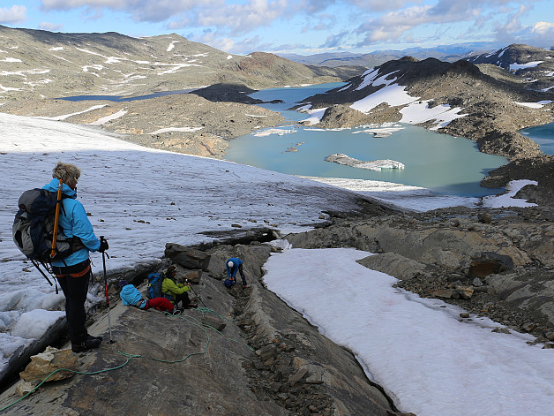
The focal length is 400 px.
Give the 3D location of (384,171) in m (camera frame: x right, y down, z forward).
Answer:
(14.04, -4.59, 52.00)

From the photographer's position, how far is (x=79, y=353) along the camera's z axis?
206 inches

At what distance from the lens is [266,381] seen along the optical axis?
6.34 metres

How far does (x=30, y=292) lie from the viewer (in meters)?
7.51

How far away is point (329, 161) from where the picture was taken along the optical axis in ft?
193

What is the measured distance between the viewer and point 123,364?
503 cm

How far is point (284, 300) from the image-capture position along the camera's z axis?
11.7 metres

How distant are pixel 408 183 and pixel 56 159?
1362 inches

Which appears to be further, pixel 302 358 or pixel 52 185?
pixel 302 358

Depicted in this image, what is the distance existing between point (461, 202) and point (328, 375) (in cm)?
3372

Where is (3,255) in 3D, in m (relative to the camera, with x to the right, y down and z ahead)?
(-6.71, 1.21, 10.33)

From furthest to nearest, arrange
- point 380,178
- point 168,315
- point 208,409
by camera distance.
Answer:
point 380,178, point 168,315, point 208,409

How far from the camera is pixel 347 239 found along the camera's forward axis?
58.9 ft

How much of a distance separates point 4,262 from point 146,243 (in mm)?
4437

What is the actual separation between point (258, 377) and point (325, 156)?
188ft

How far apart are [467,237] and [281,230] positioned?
30.3ft

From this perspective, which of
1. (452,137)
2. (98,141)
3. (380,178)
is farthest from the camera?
(452,137)

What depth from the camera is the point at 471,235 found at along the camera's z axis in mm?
14255

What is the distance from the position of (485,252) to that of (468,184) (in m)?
35.3

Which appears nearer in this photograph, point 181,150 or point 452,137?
point 181,150

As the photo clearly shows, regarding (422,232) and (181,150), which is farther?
(181,150)

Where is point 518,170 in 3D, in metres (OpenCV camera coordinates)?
(27.73, -4.29, 44.88)

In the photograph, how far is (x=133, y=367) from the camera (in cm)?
505
